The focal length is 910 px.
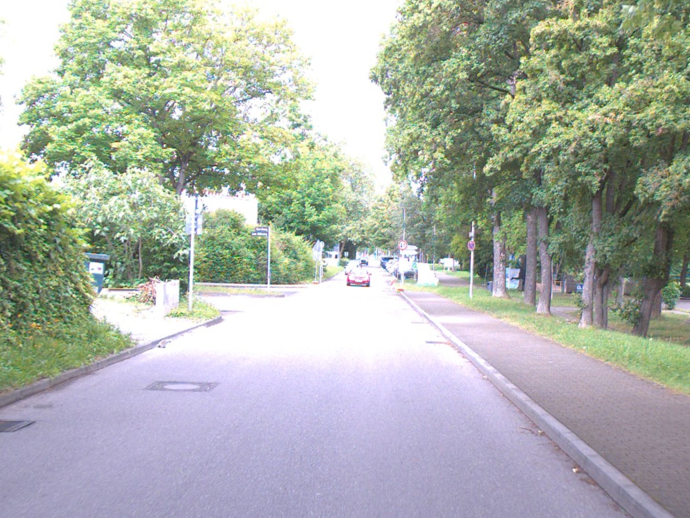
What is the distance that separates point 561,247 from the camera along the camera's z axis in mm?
25706

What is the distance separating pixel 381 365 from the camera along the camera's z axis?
14.2 metres

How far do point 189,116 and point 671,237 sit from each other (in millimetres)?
23804

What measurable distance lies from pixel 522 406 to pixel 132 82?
96.9ft

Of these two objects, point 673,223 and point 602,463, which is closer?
point 602,463

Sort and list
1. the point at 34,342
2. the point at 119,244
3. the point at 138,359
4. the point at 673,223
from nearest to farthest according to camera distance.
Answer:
the point at 34,342 → the point at 138,359 → the point at 673,223 → the point at 119,244

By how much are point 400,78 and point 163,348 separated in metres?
13.0

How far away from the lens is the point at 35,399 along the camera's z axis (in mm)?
10119

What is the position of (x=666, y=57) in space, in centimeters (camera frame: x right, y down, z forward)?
(671, -401, 1874)

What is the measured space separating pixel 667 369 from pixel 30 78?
106 feet

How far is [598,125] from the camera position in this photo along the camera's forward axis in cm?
1824

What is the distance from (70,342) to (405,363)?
511 centimetres

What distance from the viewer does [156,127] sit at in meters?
40.0

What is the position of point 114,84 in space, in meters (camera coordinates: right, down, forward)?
(-9.05, -6.53, 36.33)

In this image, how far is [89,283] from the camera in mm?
14940

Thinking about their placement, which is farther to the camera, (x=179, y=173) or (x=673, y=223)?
(x=179, y=173)

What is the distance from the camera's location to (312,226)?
257 feet

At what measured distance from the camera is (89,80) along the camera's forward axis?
1560 inches

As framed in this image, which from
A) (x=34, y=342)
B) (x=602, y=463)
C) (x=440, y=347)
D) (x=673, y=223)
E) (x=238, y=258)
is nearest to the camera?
(x=602, y=463)

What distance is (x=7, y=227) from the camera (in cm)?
1162

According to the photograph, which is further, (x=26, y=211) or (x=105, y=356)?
(x=105, y=356)

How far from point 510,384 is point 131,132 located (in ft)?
90.2

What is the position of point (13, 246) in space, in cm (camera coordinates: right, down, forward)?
(-451, -16, 1264)
